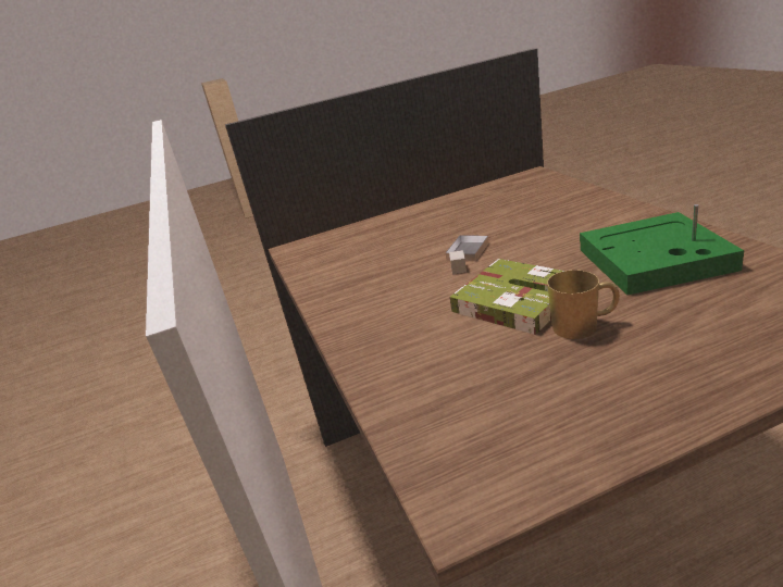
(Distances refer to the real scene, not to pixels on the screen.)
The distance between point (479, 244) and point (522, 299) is 0.326m.
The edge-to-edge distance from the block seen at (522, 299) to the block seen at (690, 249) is 0.062m.
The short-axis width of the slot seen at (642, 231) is 0.035m.
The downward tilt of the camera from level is 28°.
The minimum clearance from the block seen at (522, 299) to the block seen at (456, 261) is 0.065m.
